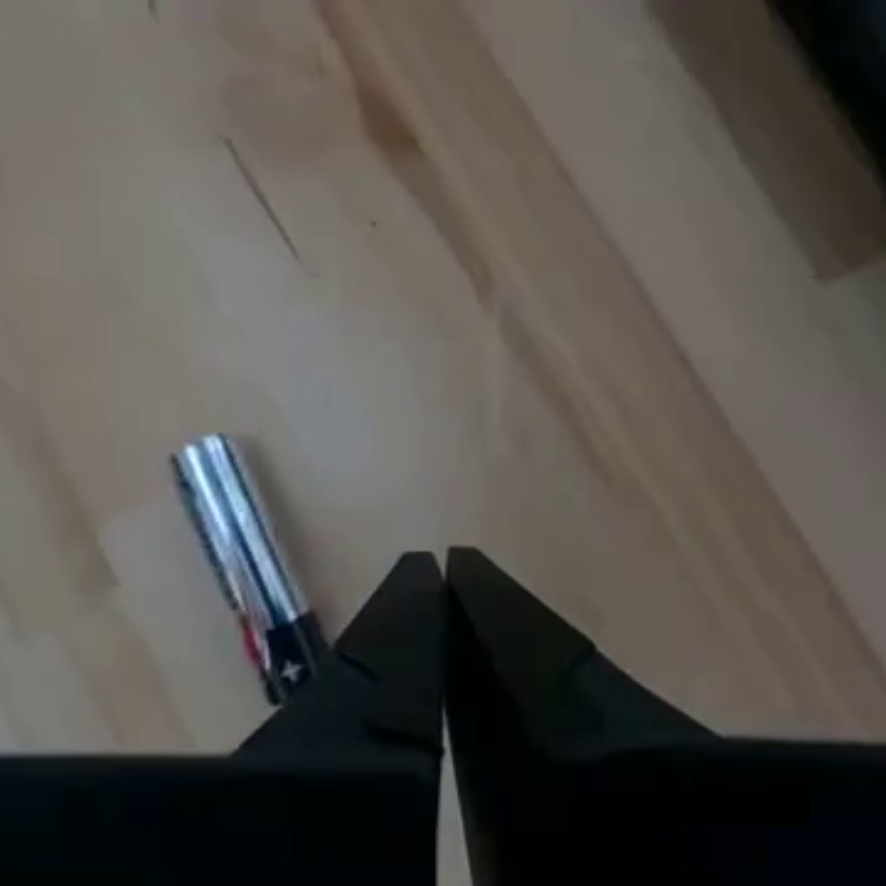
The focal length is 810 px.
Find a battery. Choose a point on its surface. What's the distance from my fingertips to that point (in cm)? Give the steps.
Where the fingertips would meet: at (420, 585), depth ≈ 10.9 cm
Battery: at (284, 643), depth ≈ 14.4 cm
Ahead = object depth − fingertip depth = 14.4 − 10.9 = 3.5 cm
Right of the fingertips ≈ -2.1 cm
Down from the fingertips ≈ 1.6 cm
Distance = √(ahead² + right² + down²) = √(3.5² + (-2.1)² + 1.6²) = 4.4 cm
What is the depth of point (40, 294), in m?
0.167
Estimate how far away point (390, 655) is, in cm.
7.4
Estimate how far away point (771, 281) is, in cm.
13.6
